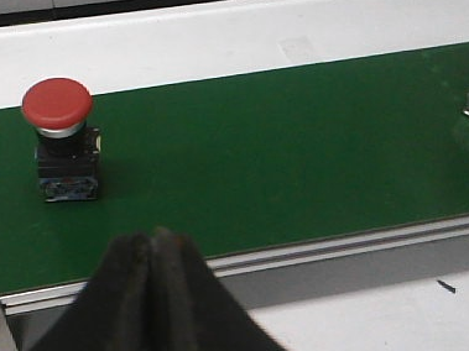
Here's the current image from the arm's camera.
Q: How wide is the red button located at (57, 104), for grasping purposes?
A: ~3.7 cm
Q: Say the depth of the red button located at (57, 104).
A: ~32.2 cm
